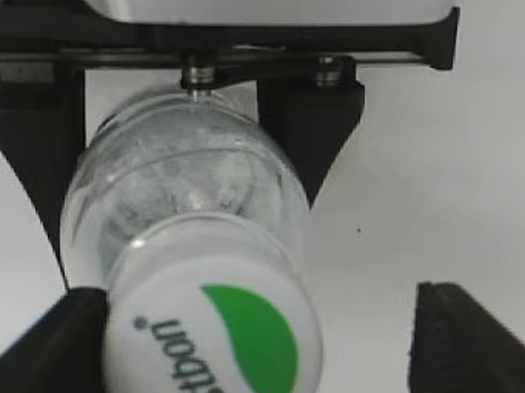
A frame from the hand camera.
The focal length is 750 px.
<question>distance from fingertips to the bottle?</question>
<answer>about 26 mm</answer>
